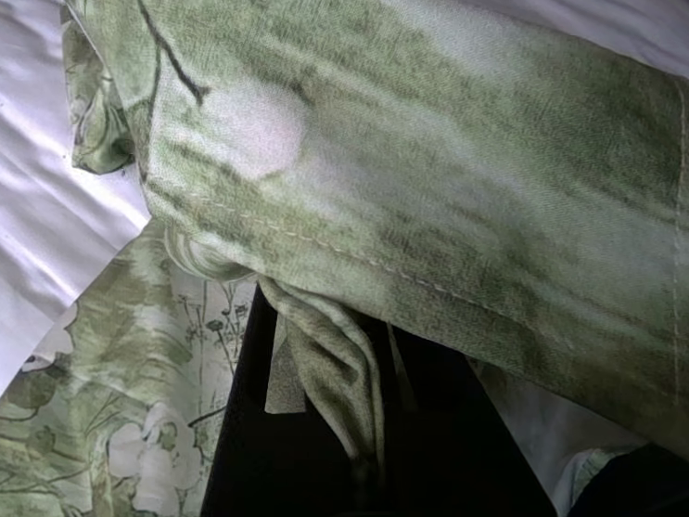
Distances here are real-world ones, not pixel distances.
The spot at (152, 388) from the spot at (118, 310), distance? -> 4.9 centimeters
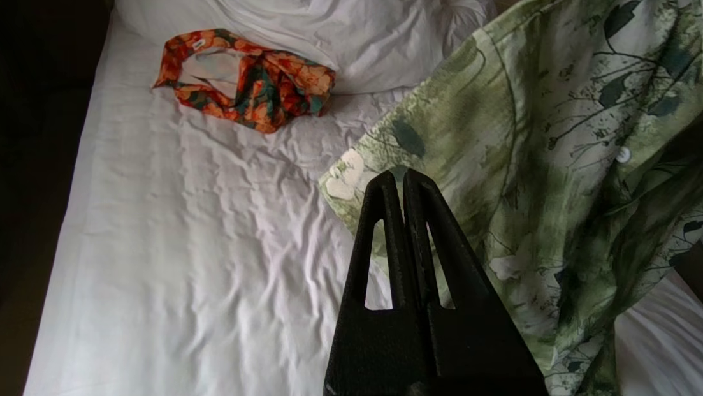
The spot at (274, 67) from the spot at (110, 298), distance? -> 63.0 centimeters
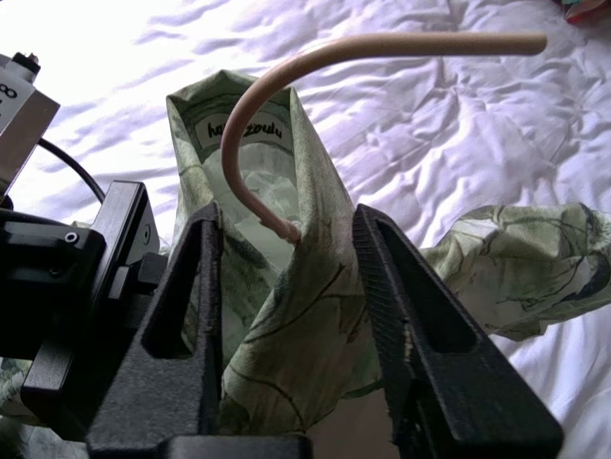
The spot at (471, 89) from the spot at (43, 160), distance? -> 62.0 centimeters
